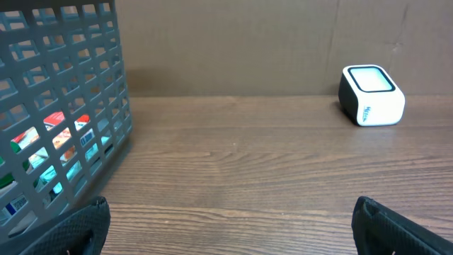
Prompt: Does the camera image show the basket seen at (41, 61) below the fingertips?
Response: No.

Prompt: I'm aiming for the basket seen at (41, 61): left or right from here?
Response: The basket seen at (41, 61)? left.

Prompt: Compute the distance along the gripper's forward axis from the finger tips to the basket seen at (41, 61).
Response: 6.0 inches ahead.

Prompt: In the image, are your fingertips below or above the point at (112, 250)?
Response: In the image, the fingertips are above the point at (112, 250).

